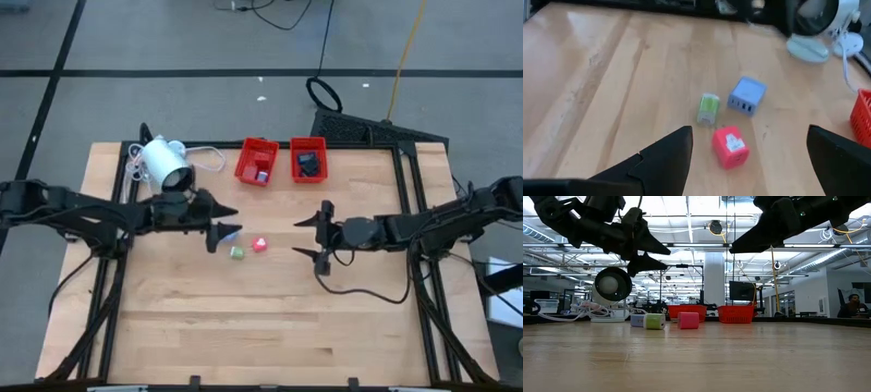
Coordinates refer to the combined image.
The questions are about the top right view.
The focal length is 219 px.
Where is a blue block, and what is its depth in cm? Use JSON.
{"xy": [746, 96], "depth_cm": 32.8}
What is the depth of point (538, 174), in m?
0.226
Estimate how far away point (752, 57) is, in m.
0.454
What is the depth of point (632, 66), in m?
0.373
